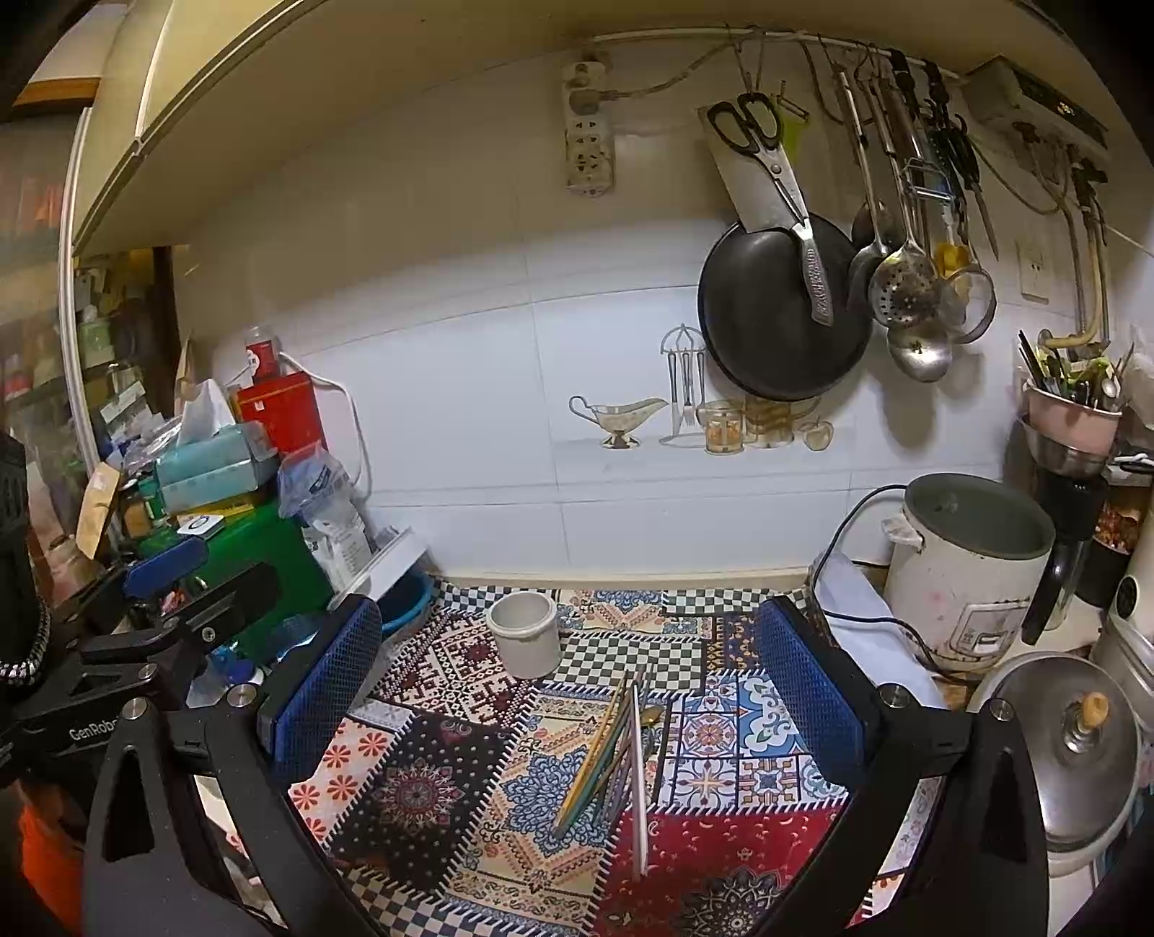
* **the empty white cup @ column 526, row 633 real width:** 0.085 meters
* **farther one between the patterned mat @ column 433, row 779 and the empty white cup @ column 526, row 633:** the empty white cup
* **distance the patterned mat @ column 433, row 779 to the empty white cup @ column 526, row 633:** 0.215 meters
